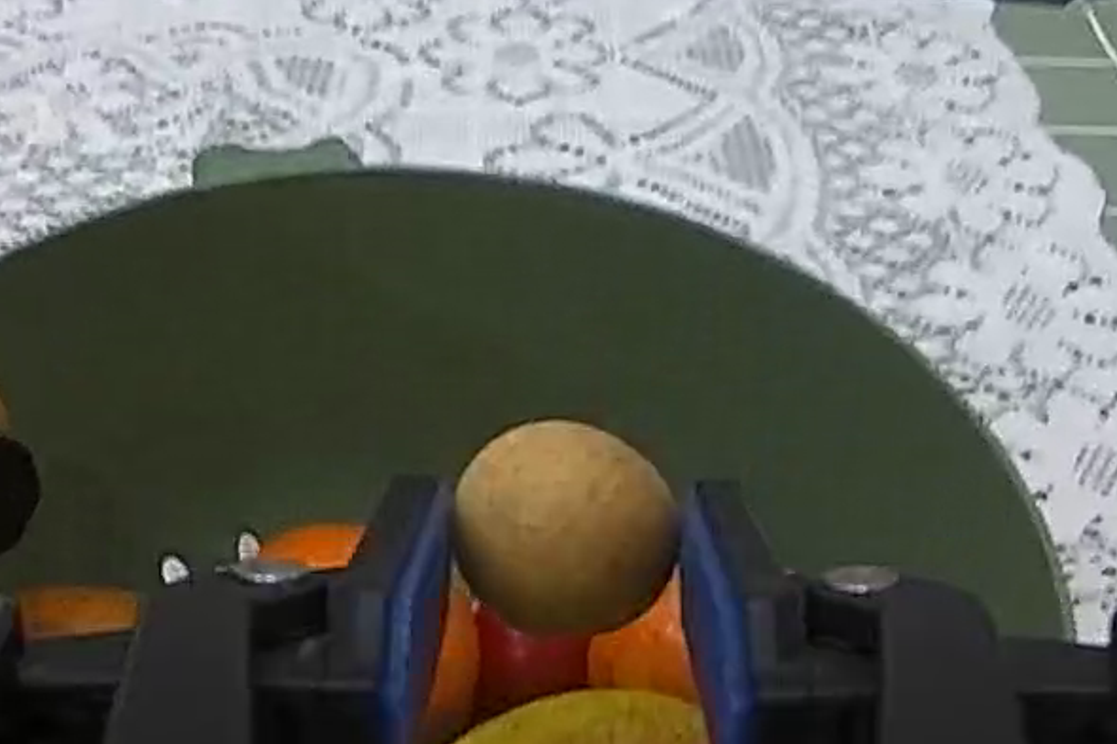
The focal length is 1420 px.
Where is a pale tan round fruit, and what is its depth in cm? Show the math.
Location: (565, 512)
Opposite edges: (566, 423), (566, 635)
Size in pixels = 635 − 423 = 212 px
Actual size ≈ 2.2 cm
Depth = focal length × actual size ÷ size in pixels = 1420 × 2.2 ÷ 212 = 14.7 cm
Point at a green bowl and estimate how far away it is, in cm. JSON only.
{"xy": [228, 358], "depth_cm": 27.2}
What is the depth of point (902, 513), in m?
0.230
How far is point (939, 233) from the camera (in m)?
0.408
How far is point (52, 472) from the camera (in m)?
0.252
